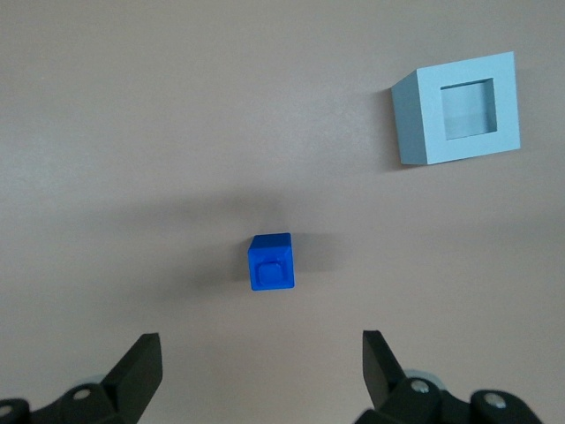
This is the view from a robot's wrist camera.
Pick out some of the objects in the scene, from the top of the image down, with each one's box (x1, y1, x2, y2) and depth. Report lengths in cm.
- light blue square block: [392, 52, 520, 164]; 33.1 cm
- blue cube: [248, 233, 295, 291]; 35.0 cm

